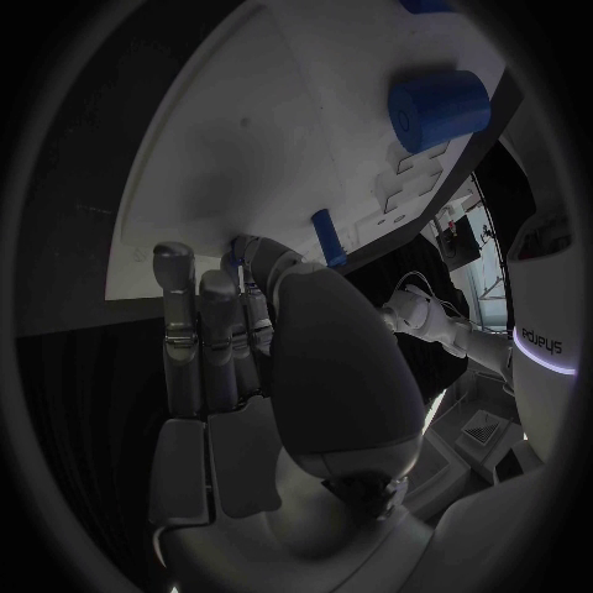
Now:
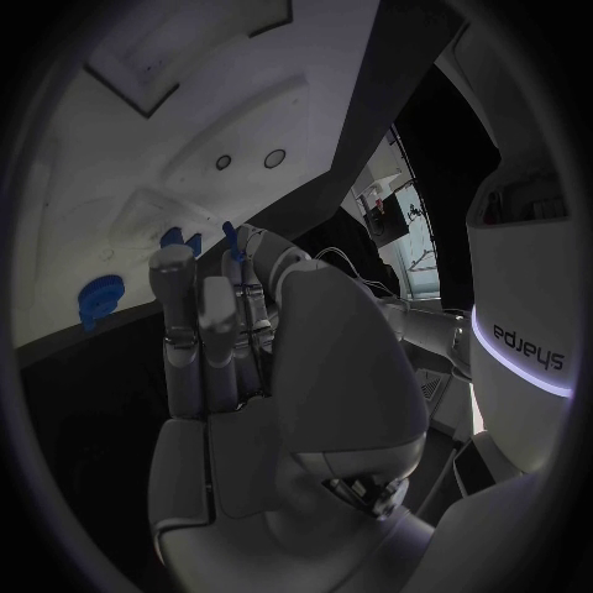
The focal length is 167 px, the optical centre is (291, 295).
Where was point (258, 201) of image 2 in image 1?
[378, 235]
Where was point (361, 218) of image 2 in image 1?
[434, 239]
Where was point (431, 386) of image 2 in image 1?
[489, 429]
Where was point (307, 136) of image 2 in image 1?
[415, 206]
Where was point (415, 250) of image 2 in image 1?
[488, 276]
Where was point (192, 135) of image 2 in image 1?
[378, 211]
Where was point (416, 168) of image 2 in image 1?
[486, 191]
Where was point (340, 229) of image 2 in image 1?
[414, 250]
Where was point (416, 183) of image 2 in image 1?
[485, 203]
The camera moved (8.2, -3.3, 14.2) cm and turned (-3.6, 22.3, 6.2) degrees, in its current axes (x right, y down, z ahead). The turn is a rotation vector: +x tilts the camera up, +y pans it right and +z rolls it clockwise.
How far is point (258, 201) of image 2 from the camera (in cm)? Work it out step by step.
Same point in image 1: (378, 235)
Lens distortion: too large to triangulate
Estimated depth ≈ 20.5 cm
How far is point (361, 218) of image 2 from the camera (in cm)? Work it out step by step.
Same point in image 1: (434, 239)
Lens distortion: too large to triangulate
Estimated depth ≈ 153.6 cm
